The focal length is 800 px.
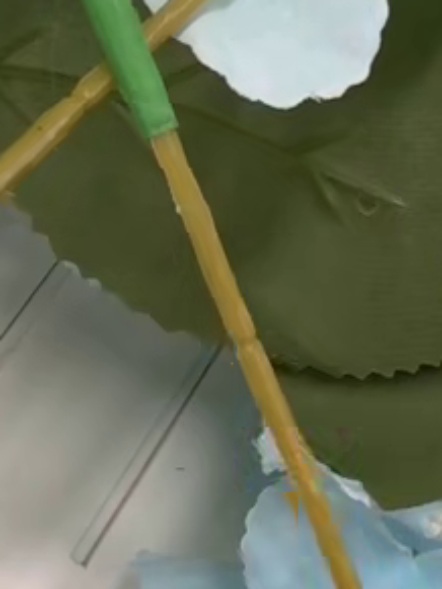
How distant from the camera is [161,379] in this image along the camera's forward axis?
222 millimetres

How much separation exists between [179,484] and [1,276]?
0.074 meters

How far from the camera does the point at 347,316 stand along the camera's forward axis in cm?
14.0

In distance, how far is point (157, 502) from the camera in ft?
0.710

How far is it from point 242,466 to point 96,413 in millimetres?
44

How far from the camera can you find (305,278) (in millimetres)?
139

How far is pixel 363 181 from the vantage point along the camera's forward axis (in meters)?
0.132

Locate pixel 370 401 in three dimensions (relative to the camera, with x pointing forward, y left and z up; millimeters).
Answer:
(147, -27, -19)

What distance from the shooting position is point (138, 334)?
0.221m

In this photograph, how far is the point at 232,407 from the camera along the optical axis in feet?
0.748

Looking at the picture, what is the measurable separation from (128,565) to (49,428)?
41 mm

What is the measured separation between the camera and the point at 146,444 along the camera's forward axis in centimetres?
21.8

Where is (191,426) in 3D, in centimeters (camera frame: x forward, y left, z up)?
(22.3, 0.8, -3.6)

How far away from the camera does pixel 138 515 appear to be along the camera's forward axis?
0.702 feet

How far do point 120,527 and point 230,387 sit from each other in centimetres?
4.8

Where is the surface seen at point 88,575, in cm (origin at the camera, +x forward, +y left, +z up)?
(20.7, 3.4, -7.1)

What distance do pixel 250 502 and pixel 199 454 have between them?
2.0 centimetres
